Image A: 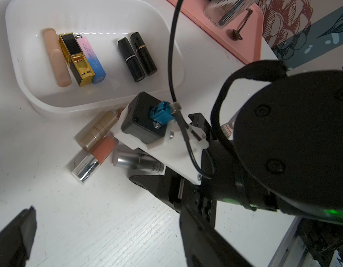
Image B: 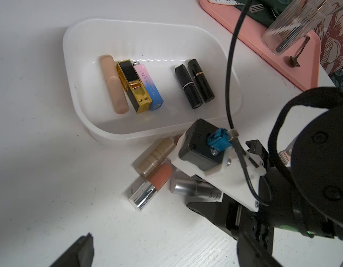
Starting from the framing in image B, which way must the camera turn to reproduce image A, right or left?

right

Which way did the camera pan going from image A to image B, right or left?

left

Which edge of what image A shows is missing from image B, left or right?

right

